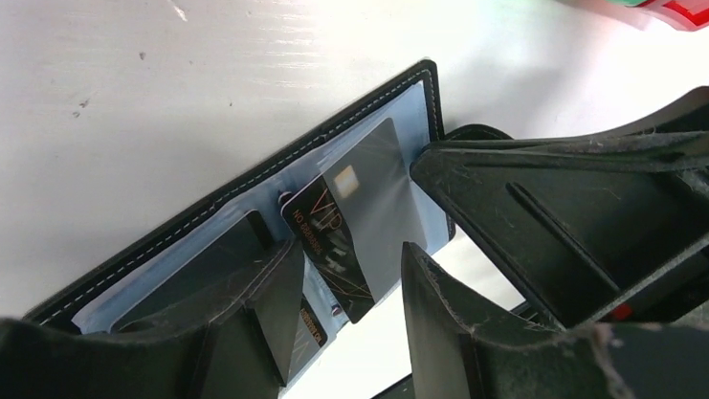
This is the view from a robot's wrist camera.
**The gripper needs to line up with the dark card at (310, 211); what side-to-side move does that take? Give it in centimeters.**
left: 1.4 centimeters

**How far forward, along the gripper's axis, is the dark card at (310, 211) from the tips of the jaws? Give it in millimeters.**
~9 millimeters

